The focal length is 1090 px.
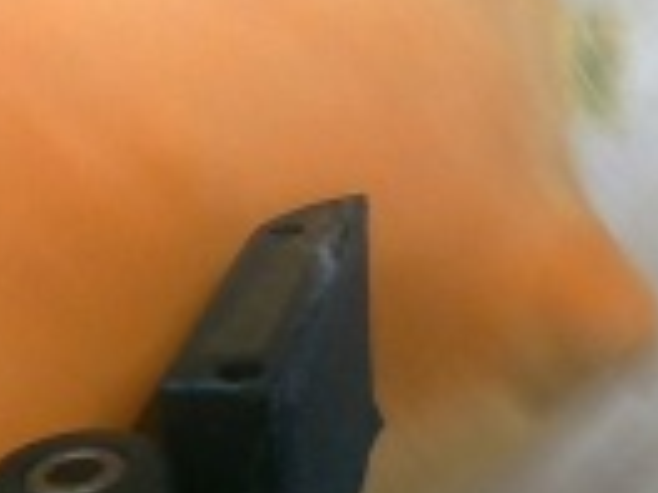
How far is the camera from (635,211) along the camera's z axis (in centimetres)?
19.2

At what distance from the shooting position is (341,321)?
0.305ft

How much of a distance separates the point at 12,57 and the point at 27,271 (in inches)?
1.21

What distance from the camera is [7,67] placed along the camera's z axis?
12.7 cm

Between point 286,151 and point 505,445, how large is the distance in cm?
7.9

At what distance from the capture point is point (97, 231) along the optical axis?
0.361 ft

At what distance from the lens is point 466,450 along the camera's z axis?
0.173 metres

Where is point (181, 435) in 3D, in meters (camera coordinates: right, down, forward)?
(-0.009, 0.013, 0.074)

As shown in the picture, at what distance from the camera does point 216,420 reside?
73 mm

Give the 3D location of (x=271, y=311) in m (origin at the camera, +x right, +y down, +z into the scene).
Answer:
(-0.004, 0.005, 0.084)

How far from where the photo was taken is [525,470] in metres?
0.173

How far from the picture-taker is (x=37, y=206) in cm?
10.9

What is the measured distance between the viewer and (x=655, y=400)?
0.175 meters

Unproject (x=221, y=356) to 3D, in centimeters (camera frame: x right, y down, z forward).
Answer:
(-0.7, 0.8, 7.8)
